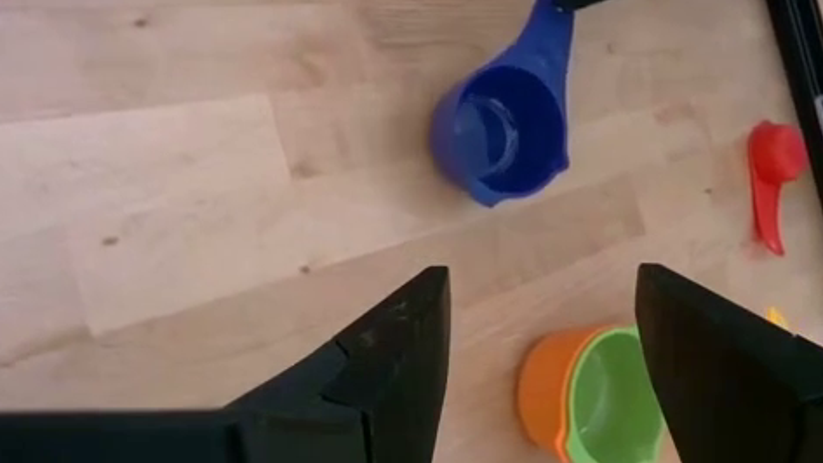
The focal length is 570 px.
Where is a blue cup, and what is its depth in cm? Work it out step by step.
Pixel: (498, 122)
Opposite edges: (482, 67), (565, 144)
Size in the image = sqrt((565 - 482)^2 + (144 - 67)^2) = 113 px
Actual size: about 6.5 cm
Distance = focal length * actual size / size in the image = 570 * 6.5 / 113 = 32.8 cm
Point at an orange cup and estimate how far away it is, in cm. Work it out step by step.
Pixel: (552, 357)
Opposite edges: (537, 444), (571, 329)
Size in the image = sqrt((571 - 537)^2 + (444 - 329)^2) = 120 px
Actual size: about 6.9 cm
Distance = focal length * actual size / size in the image = 570 * 6.9 / 120 = 32.8 cm
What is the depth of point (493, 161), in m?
0.34
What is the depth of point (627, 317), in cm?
41.3
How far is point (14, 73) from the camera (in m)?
0.23
